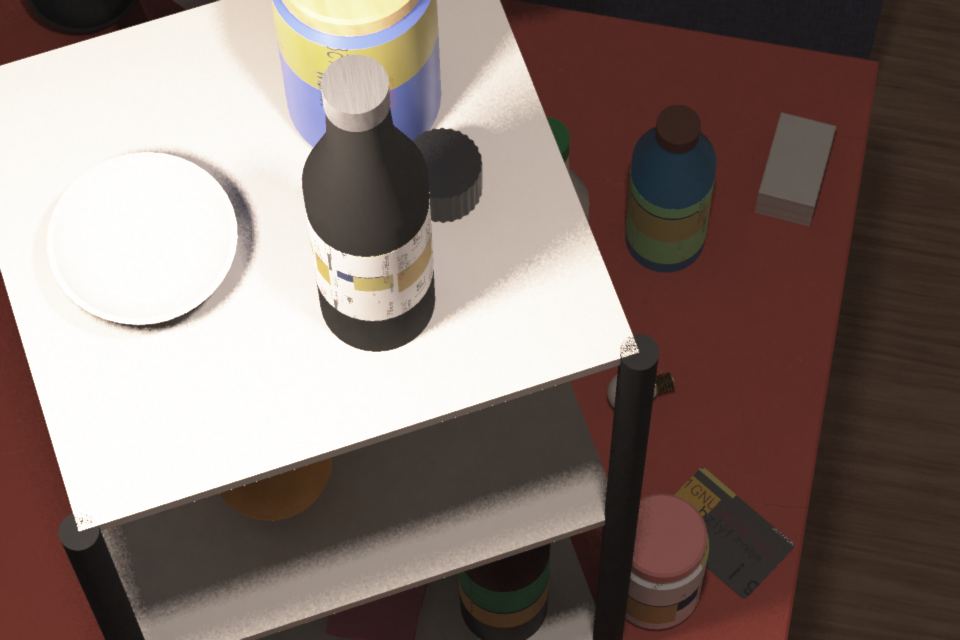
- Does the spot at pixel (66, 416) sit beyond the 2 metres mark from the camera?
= No
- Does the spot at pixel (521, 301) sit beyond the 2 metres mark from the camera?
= No
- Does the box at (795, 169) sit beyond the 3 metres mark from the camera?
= No
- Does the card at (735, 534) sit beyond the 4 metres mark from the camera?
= No
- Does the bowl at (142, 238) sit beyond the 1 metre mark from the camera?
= Yes
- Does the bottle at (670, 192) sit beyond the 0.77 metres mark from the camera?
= Yes
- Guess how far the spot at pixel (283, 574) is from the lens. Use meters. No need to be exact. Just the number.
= 1.6
